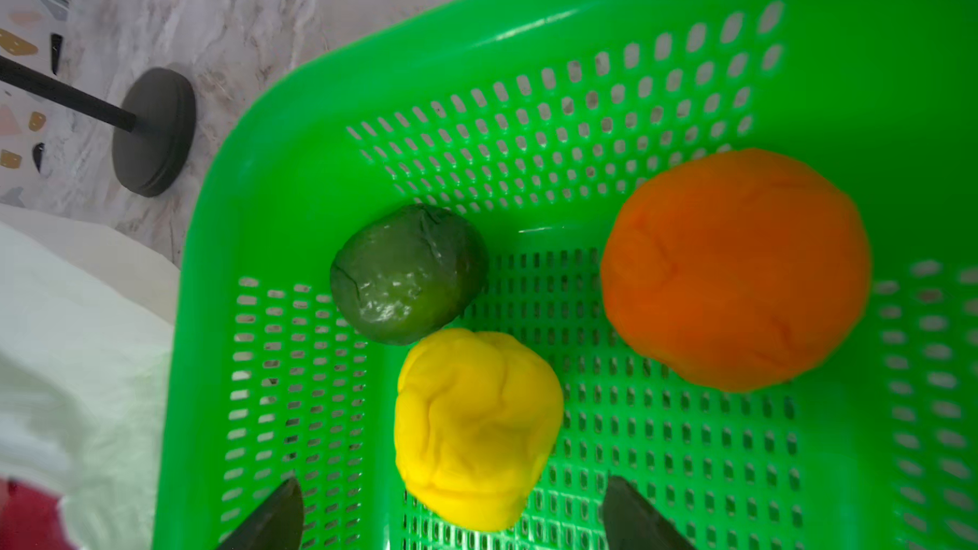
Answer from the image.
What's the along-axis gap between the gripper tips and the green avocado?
77mm
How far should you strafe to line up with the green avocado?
20mm left
